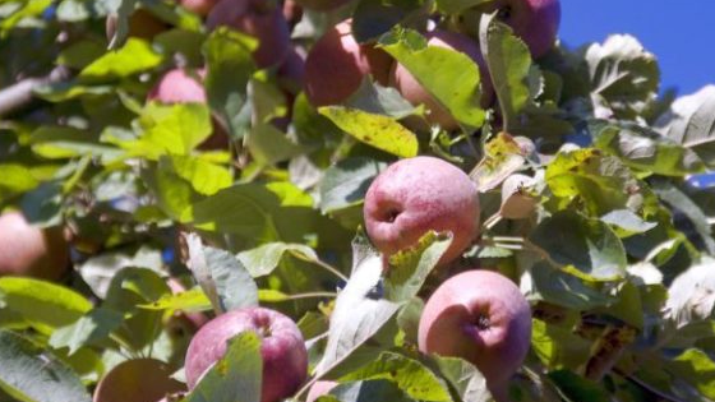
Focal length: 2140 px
the depth at the green leaf near (31, 374)? Roughly is fine. Tell me briefly. Answer: Roughly 1.2 m.
At what distance from the camera does the red apple near (272, 350) appear? Roughly is fine. Tell me briefly. Answer: Its depth is about 1.2 m.
